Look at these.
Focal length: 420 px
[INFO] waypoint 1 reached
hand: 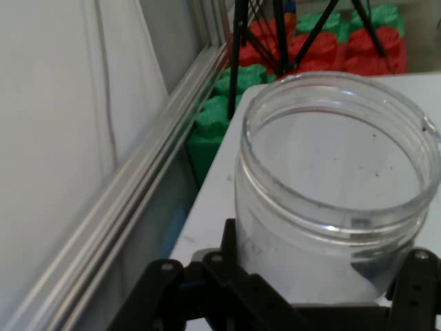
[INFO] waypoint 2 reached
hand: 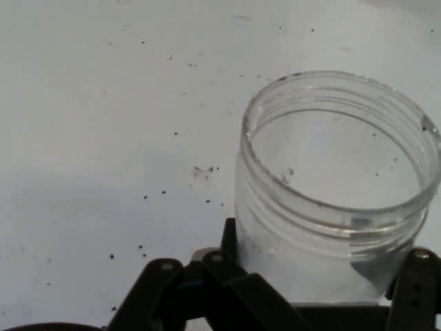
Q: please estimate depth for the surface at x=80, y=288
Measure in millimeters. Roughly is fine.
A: 278 mm
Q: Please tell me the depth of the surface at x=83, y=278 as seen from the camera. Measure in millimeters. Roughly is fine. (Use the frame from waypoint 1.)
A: 571 mm
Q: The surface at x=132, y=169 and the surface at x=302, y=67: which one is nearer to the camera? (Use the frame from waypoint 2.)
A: the surface at x=132, y=169
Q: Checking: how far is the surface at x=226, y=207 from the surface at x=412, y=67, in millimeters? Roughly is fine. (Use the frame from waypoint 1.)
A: 1589 mm
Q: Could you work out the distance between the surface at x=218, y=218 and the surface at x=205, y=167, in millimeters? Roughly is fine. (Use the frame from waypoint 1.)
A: 394 mm
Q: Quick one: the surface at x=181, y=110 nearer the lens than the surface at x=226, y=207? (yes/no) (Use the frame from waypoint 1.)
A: no
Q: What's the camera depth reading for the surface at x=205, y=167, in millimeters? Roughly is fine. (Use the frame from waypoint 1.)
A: 971 mm
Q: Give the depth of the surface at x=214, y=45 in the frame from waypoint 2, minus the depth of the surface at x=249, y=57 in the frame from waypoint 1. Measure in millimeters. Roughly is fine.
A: -631 mm
